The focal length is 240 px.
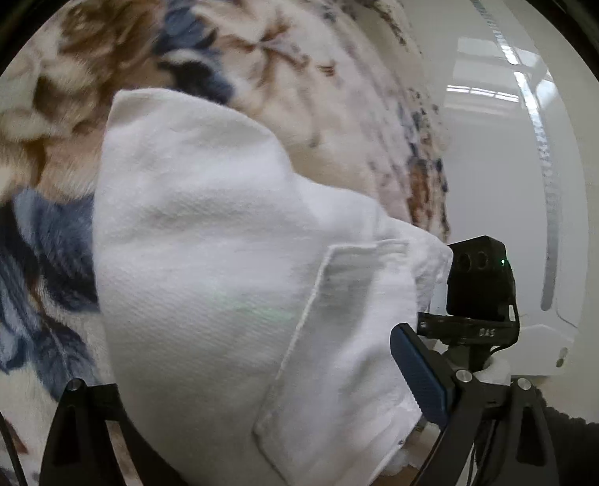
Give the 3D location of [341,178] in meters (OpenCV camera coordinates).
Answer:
(0.032, -0.048, 0.177)

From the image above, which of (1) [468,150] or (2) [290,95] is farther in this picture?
(1) [468,150]

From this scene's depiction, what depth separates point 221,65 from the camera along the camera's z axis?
0.330 ft

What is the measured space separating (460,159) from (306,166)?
54.0 cm

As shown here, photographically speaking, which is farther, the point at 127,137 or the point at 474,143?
the point at 474,143

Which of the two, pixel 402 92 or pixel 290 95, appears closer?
pixel 290 95

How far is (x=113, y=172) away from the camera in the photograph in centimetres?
6.5

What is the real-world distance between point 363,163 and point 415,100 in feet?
0.825

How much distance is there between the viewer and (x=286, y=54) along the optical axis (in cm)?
13.0

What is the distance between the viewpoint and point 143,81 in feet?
0.248

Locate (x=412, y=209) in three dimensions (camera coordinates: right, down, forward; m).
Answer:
(0.145, -0.044, 0.288)

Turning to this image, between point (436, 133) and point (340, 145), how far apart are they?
0.373 metres

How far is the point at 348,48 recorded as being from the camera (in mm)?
183

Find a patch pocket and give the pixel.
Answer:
(336, 335)

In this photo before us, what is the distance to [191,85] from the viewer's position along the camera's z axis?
0.304ft

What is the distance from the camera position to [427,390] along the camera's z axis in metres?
0.064

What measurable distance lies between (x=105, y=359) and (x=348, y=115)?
0.222 m

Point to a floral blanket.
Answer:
[52,241]

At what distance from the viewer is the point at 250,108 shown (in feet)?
0.386
